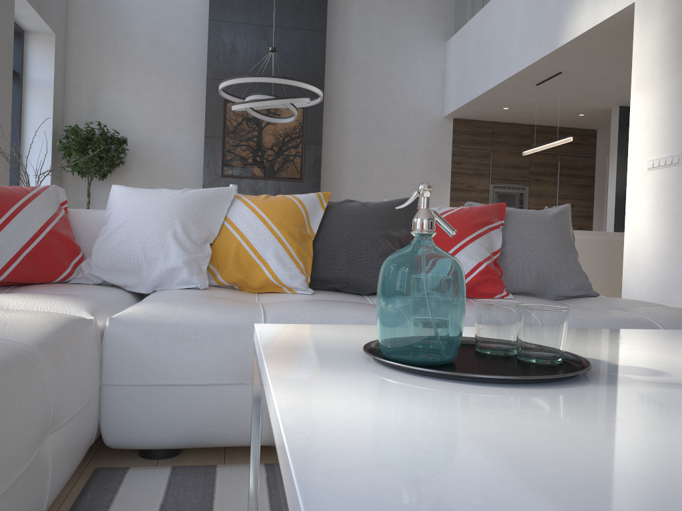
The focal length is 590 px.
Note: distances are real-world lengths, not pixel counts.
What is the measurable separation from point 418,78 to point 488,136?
130cm

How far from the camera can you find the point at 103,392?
59.9 inches

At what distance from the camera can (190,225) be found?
219cm

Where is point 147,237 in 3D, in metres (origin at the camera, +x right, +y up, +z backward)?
(-0.70, 0.06, -2.14)

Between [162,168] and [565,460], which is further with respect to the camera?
[162,168]

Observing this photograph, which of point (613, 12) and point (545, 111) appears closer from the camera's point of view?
point (613, 12)

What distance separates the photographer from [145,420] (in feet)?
5.05

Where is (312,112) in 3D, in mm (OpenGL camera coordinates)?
(-368, 1865, -7674)

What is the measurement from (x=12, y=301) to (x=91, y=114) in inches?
261

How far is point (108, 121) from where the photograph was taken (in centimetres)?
753

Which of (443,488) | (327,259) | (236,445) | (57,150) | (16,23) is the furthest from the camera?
(57,150)

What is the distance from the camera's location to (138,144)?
7.61 m

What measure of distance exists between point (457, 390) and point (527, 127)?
8513mm

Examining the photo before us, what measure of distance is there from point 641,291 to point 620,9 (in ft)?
7.09

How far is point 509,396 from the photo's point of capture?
2.22 ft

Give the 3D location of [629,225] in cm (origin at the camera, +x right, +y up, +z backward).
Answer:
(211, 22, -432)

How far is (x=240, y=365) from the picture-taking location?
158 centimetres

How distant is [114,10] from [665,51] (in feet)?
21.1

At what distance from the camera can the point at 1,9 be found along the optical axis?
5399 mm

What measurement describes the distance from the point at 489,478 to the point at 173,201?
1979mm

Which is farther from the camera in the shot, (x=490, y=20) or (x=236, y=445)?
(x=490, y=20)

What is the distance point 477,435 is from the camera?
53 centimetres

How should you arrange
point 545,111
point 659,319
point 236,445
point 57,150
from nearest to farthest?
point 236,445 < point 659,319 < point 57,150 < point 545,111
